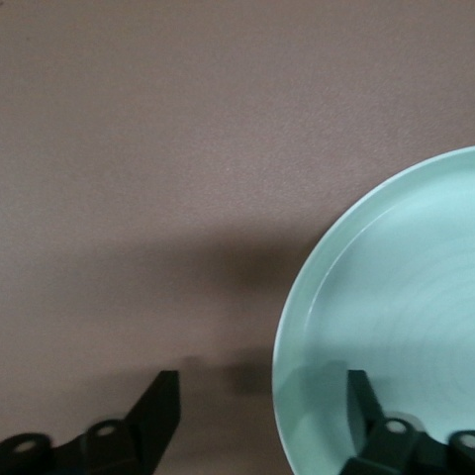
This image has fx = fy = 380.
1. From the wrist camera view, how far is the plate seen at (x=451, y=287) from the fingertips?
9.0 centimeters
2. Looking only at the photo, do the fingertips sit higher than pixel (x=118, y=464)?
yes
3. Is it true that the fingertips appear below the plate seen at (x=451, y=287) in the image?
yes
